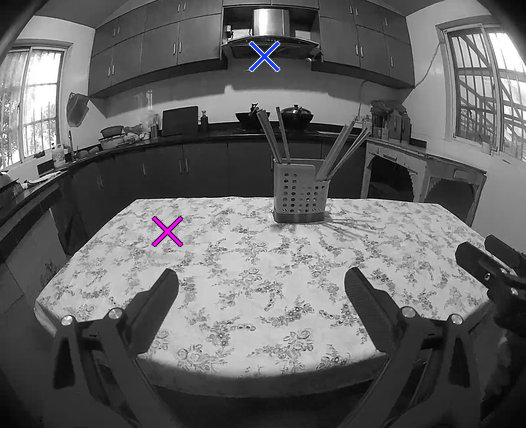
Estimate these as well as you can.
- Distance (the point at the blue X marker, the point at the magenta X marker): 202.4 centimetres
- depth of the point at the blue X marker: 159.0 centimetres
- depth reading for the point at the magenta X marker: 43.9 centimetres
